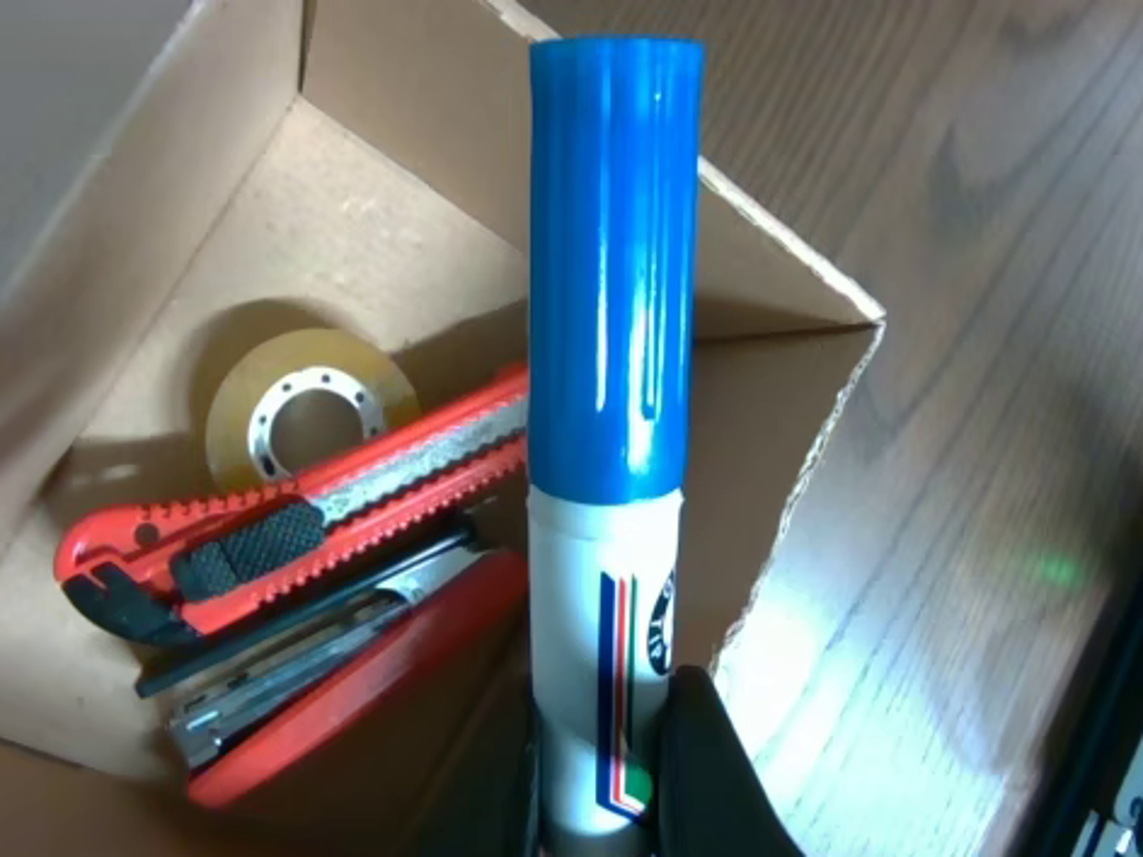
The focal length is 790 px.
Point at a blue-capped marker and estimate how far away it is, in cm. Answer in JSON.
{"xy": [616, 85], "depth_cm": 6.5}
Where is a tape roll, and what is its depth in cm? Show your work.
Pixel: (311, 361)
Edges: (207, 438), (391, 358)
Apparent size = √((391 − 207)² + (438 − 358)²) = 201 px
Physical size ≈ 5.0 cm
Distance from the camera = focal length × physical size / apparent size = 790 × 5.0 / 201 = 19.7 cm
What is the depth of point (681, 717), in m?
0.079
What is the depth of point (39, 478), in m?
0.187
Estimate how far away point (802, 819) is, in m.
0.295
